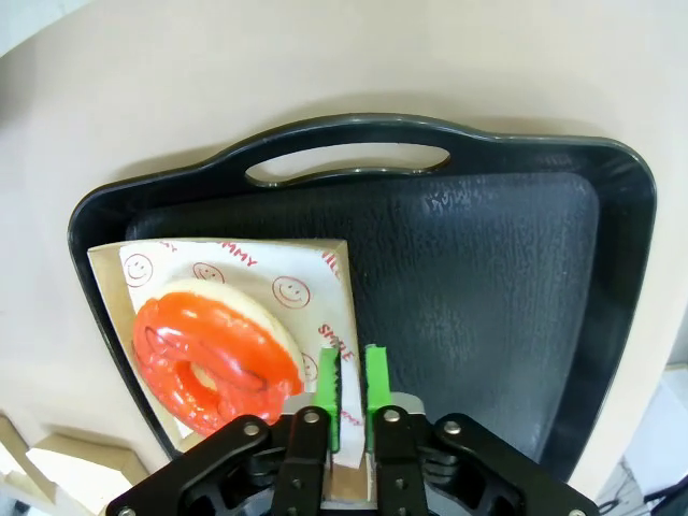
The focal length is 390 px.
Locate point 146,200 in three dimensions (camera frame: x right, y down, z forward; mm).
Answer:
(-95, -31, 165)

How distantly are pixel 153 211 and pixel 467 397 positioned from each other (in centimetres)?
20.4

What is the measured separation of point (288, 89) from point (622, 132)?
16.4cm

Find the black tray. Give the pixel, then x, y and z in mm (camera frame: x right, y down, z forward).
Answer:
(484, 291), at (68, 13, 188)

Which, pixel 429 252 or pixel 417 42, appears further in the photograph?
pixel 429 252

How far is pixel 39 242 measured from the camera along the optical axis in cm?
19.2

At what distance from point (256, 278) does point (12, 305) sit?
0.228m

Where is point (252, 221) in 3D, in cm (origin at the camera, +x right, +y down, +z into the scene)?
(-4.5, -2.1, 17.8)

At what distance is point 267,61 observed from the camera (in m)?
0.150

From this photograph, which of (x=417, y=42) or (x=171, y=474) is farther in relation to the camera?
(x=417, y=42)

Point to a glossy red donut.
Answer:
(216, 348)

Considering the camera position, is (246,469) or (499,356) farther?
(499,356)

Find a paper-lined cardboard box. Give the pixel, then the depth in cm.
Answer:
[231, 270], 15.2 cm

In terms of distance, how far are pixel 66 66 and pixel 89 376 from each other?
0.697 feet

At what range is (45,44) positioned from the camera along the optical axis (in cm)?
14.0

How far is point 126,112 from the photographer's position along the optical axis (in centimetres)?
16.0

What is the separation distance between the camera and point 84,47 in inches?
5.65

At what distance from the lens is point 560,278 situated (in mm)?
184

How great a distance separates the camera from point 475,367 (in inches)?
8.24

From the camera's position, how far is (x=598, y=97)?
148 mm
